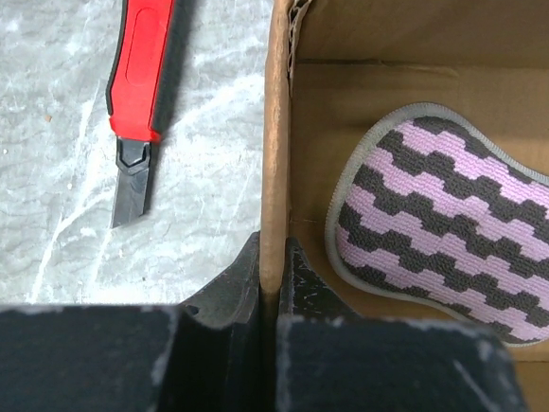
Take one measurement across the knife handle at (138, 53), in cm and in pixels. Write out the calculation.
Real size ≈ 2.7 cm
Edges: (116, 51), (164, 56)
Size in the image = √((164 − 116)² + (56 − 51)²) = 48 px
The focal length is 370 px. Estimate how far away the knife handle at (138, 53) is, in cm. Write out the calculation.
Depth = focal length × real size / size in the image = 370 × 2.7 / 48 = 20.8 cm
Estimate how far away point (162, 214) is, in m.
0.221
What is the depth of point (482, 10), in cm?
12.2
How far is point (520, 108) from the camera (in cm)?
17.9
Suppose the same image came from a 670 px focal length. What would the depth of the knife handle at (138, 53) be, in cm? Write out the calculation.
Depth = focal length × real size / size in the image = 670 × 2.7 / 48 = 37.7 cm
